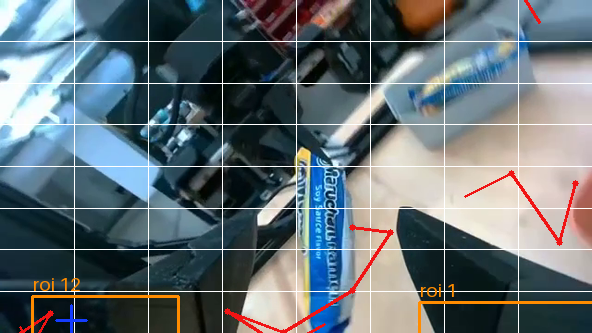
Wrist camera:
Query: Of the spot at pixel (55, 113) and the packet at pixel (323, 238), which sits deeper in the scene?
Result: I'd go with the spot at pixel (55, 113).
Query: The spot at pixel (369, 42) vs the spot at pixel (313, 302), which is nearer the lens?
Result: That would be the spot at pixel (313, 302).
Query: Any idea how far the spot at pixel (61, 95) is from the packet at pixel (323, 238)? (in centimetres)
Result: roughly 514 centimetres
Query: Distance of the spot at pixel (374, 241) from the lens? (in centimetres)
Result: Close to 45 centimetres.
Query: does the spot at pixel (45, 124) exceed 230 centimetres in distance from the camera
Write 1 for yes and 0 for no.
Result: 1
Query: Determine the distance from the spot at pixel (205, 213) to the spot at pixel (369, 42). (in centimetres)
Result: Roughly 215 centimetres.
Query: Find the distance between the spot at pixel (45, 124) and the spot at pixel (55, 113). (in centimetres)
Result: Roughly 20 centimetres in a straight line.
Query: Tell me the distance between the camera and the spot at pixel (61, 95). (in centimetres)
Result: 405 centimetres or so.
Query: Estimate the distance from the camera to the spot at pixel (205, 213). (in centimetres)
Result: The camera is 269 centimetres from the spot at pixel (205, 213).
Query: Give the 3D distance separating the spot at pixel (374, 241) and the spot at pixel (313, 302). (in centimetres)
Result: Straight line: 28 centimetres.
